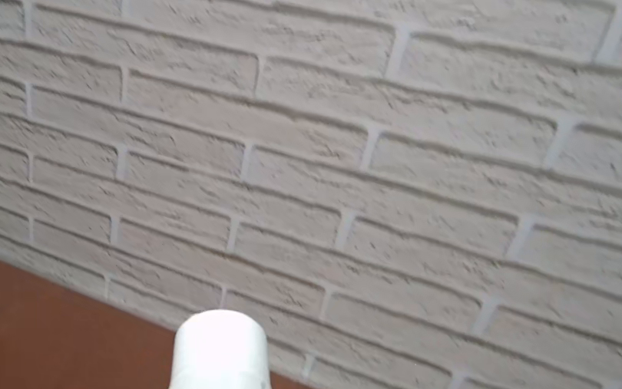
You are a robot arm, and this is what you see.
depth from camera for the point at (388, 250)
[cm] 62.5 cm.
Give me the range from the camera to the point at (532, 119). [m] 0.562 m.
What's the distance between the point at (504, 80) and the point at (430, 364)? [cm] 30.7 cm.
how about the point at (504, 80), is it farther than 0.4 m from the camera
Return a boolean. True
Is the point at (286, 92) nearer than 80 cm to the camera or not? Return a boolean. True
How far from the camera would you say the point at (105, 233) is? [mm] 707 mm.
